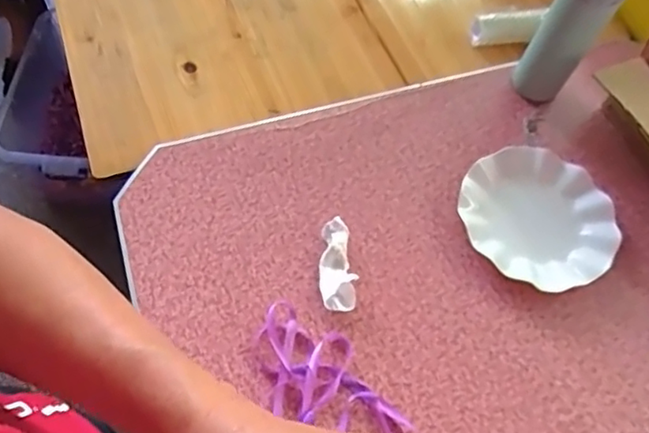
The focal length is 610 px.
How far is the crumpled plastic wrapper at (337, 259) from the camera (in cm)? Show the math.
Edges: (338, 216), (338, 312)
Physical size ≈ 11.3 cm
Size in the image = 312 − 216 = 96 px
Depth = focal length × physical size / size in the image = 610 × 11.3 / 96 = 71.8 cm
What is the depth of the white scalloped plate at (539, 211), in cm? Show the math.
Edges: (458, 213), (616, 213)
Physical size ≈ 19.4 cm
Size in the image = 616 − 458 = 158 px
Depth = focal length × physical size / size in the image = 610 × 19.4 / 158 = 74.9 cm
